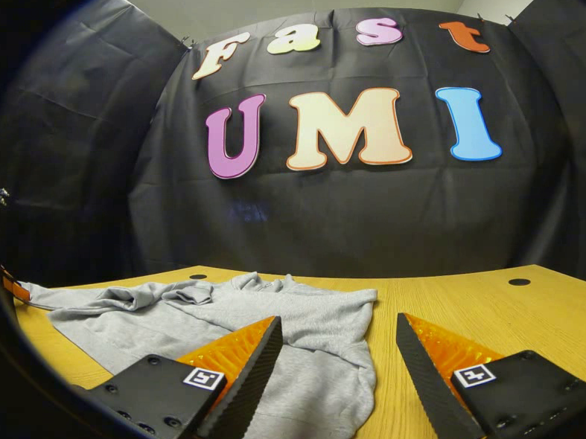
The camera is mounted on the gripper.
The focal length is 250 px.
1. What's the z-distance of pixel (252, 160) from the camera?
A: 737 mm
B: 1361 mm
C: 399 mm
A
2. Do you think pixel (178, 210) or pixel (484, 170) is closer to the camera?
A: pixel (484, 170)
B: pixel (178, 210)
A
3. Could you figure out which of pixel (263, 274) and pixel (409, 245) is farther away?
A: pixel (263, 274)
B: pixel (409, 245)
A
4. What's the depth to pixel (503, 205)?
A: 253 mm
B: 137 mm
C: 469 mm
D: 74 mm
C
